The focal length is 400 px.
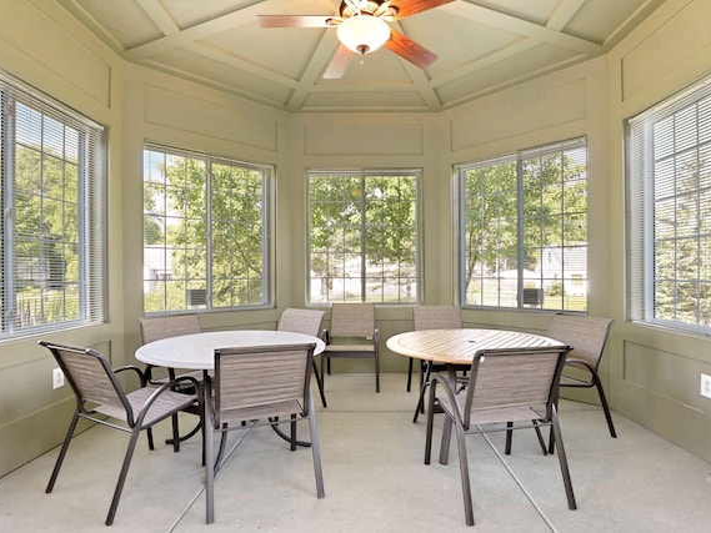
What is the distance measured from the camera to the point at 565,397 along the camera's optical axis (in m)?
3.68

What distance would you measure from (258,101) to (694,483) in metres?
4.60

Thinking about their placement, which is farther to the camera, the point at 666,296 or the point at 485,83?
the point at 485,83

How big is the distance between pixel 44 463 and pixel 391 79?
161 inches

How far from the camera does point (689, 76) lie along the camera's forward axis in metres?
2.62

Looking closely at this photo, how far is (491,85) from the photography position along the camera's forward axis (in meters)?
4.00

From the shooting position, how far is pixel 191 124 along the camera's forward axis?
12.5 ft

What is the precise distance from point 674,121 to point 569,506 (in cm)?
272

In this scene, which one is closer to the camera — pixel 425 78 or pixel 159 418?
pixel 159 418

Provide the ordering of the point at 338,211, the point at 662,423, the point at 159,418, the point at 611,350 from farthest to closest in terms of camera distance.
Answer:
the point at 338,211, the point at 611,350, the point at 662,423, the point at 159,418

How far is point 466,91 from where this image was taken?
4.13m

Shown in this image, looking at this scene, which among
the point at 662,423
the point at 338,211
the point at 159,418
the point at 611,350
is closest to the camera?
the point at 159,418

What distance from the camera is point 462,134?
4.38m

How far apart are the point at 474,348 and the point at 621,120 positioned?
2304mm

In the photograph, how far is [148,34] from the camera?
3.07m

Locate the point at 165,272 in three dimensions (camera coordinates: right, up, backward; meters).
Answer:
(-1.78, -0.06, -3.75)

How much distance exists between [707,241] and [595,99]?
156 cm

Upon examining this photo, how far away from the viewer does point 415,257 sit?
4.65m

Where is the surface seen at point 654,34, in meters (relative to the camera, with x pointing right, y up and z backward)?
(2.15, 1.67, -2.90)

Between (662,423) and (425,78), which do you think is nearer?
(662,423)

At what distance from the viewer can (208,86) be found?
391 centimetres

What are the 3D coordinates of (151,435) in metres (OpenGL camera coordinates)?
(-1.32, -1.09, -2.59)

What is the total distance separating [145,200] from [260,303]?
1549 mm
